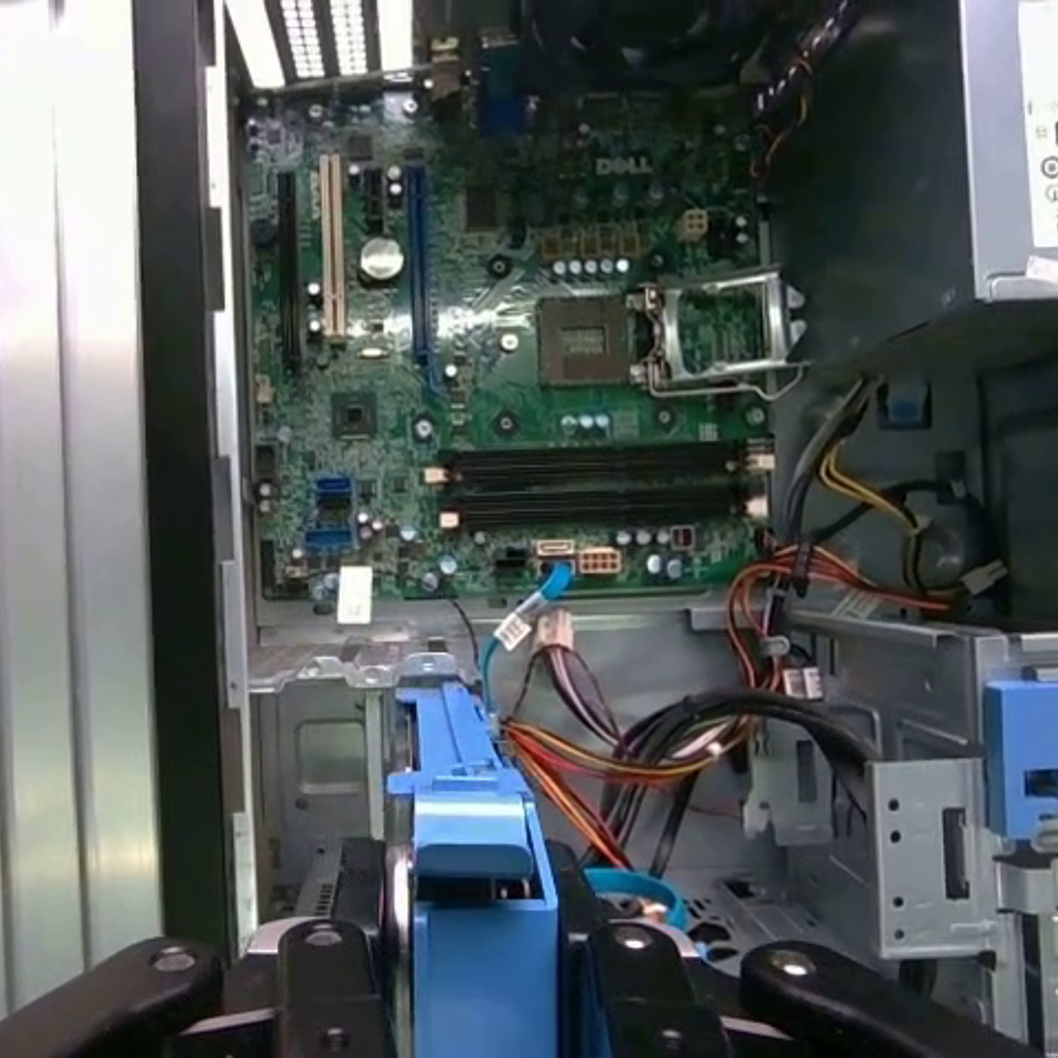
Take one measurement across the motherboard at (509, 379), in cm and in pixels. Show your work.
Actual span: about 22.9 cm
Edges: (504, 100), (513, 589)
Span in the image = sqrt((513 - 504)^2 + (589 - 100)^2) = 489 px
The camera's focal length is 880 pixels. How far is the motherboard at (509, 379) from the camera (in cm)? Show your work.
Depth = focal length * actual span / span in the image = 880 * 22.9 / 489 = 41.2 cm
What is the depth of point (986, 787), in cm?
26.3
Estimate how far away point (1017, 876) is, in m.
0.261
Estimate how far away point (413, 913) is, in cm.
12.3
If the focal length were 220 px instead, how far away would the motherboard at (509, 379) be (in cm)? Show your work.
Depth = focal length * actual span / span in the image = 220 * 22.9 / 489 = 10.3 cm
